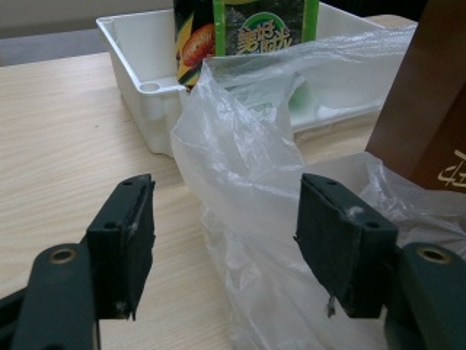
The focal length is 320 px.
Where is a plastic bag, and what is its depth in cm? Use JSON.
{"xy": [236, 152], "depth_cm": 17.2}
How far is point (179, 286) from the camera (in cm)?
20.9
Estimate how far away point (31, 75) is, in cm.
43.3
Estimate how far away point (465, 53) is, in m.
0.103
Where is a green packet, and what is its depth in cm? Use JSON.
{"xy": [261, 25], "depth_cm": 32.3}
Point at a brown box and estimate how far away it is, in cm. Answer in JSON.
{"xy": [440, 139], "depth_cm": 11.5}
